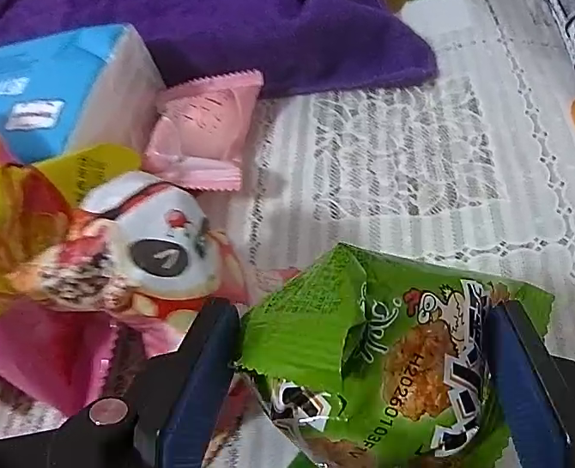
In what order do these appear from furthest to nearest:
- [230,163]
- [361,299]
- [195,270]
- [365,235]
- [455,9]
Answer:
[455,9] > [230,163] > [365,235] > [195,270] > [361,299]

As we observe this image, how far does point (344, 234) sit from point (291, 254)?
0.022 metres

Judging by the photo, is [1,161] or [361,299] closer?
[361,299]

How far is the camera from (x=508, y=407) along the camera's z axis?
0.306ft

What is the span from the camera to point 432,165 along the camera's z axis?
213 millimetres

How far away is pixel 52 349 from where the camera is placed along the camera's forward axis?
6.66 inches

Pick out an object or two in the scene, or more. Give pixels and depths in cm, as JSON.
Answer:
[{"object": "green snack packet", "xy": [396, 364], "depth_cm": 10.0}]

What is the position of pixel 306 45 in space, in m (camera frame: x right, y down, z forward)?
(0.008, -0.087, 0.234)

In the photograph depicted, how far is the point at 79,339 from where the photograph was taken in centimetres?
17.9

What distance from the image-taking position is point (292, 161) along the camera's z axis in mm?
230

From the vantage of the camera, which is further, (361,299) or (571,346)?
(571,346)

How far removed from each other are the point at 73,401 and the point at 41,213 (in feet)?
0.220

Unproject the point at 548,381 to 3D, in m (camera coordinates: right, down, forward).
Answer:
(0.044, 0.027, 0.081)

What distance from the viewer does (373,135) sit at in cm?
22.9

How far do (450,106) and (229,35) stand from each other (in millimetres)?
109

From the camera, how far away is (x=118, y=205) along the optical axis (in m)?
0.147

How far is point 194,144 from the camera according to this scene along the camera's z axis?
217mm

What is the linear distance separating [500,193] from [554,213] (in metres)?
0.023
